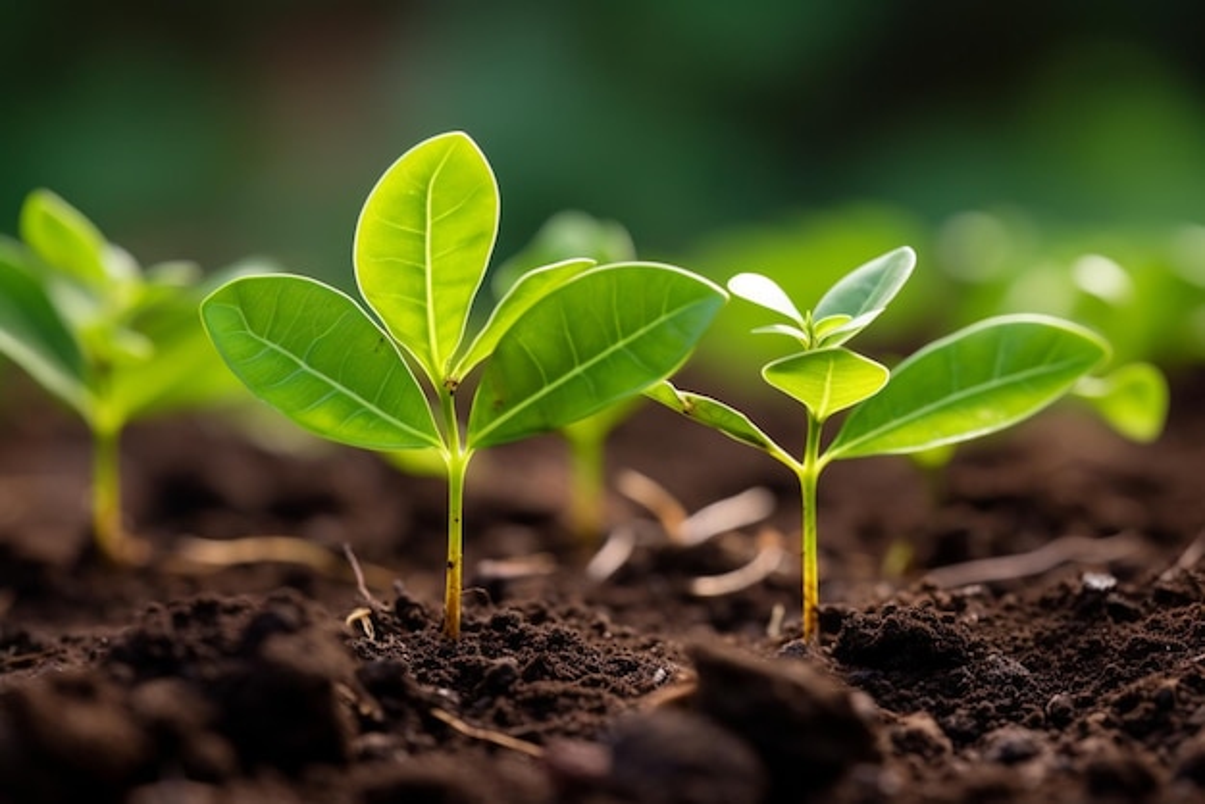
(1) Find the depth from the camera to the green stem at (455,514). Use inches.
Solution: approx. 13.6 in
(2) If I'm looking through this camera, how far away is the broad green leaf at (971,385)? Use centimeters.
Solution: approx. 34.7 cm
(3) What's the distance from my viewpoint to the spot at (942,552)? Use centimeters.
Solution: approx. 43.9 cm
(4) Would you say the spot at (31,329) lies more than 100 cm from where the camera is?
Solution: nope
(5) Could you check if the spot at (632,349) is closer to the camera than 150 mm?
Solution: nope
